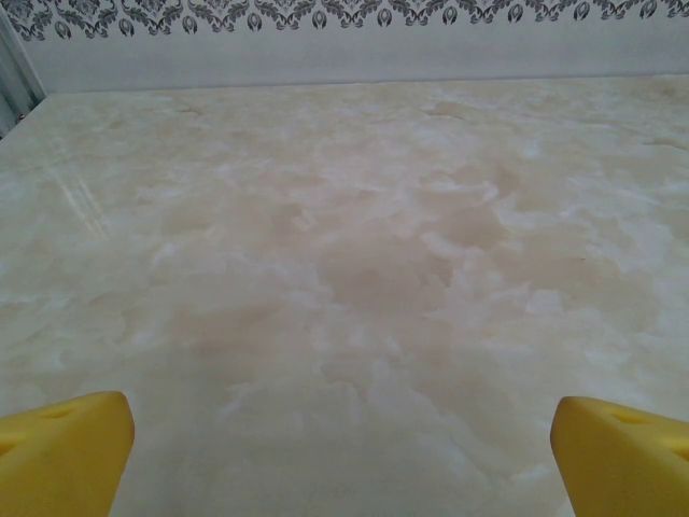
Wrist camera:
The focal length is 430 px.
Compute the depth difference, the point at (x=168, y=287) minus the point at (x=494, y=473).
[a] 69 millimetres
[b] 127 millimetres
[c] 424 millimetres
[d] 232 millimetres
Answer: [a] 69 millimetres
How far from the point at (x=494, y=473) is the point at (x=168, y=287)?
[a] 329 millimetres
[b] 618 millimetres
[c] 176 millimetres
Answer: [c] 176 millimetres
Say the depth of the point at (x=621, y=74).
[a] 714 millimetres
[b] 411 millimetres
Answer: [b] 411 millimetres
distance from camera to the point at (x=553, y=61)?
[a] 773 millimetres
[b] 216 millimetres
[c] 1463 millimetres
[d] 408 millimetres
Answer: [d] 408 millimetres
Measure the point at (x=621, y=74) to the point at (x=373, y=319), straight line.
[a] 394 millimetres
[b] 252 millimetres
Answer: [a] 394 millimetres
